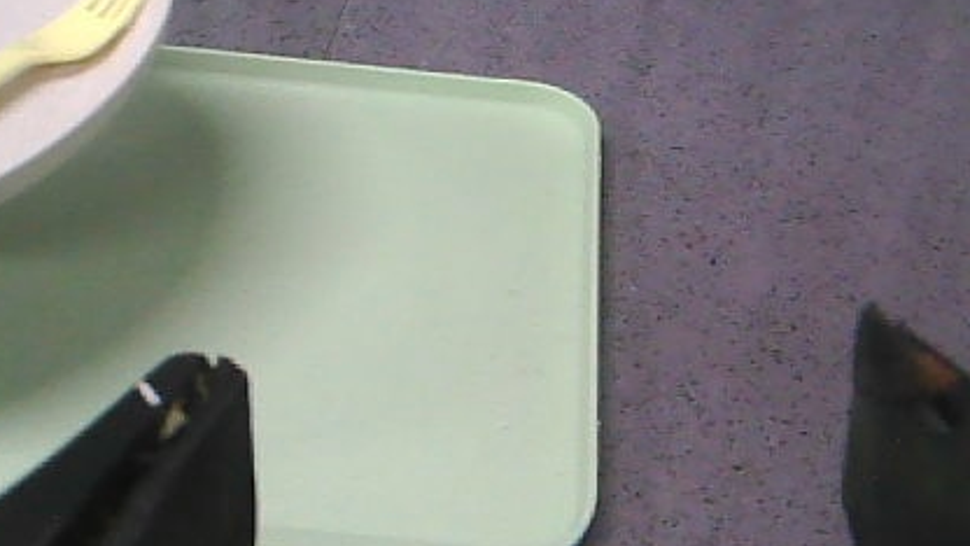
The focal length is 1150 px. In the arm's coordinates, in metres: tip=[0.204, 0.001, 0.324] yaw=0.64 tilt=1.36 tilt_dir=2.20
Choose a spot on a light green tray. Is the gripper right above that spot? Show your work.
Light green tray: pixel (374, 234)
Spot straight below the gripper: below the image
Error right in the image ≈ -0.055 m
Error up in the image ≈ 0.281 m
Image right, in the arm's axes = (cos(yaw), sin(yaw)) = (cos(0.64), sin(0.64)) = (0.802, 0.597)
Image up, in the arm's axes = (-sin(yaw), cos(yaw)) = (-0.597, 0.802)
Move = error right * image right + error up * image up = -0.055 * (0.802, 0.597) + 0.281 * (-0.597, 0.802) = (-0.212, 0.193) m
Target = tip + move = (0.204, 0.001) + (-0.212, 0.193) = (-0.008, 0.194) m
Distance to move = sqrt((-0.212)^2 + 0.193^2) = 0.287 m
Lined up (within 0.02 m)? 0.287 >= 0.02, so no
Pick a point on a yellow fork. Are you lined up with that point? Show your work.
Yellow fork: pixel (99, 17)
Spot straight below the gripper: below the image
Error right in the image ≈ -0.150 m
Error up in the image ≈ 0.285 m
Image right, in the arm's axes = (cos(yaw), sin(yaw)) = (cos(0.64), sin(0.64)) = (0.802, 0.597)
Image up, in the arm's axes = (-sin(yaw), cos(yaw)) = (-0.597, 0.802)
Move = error right * image right + error up * image up = -0.150 * (0.802, 0.597) + 0.285 * (-0.597, 0.802) = (-0.290, 0.139) m
Target = tip + move = (0.204, 0.001) + (-0.290, 0.139) = (-0.086, 0.140) m
Distance to move = sqrt((-0.290)^2 + 0.139^2) = 0.322 m
Lined up (within 0.02 m)? 0.322 >= 0.02, so no
